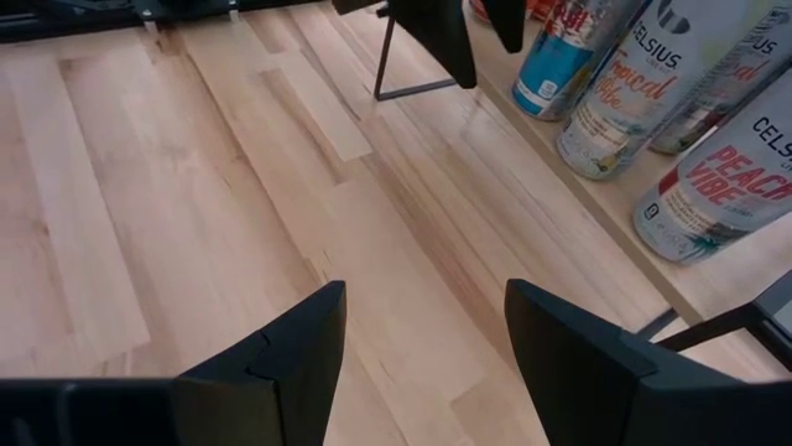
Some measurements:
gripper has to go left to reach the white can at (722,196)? no
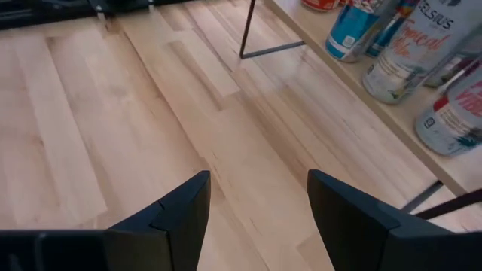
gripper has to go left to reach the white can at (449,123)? no
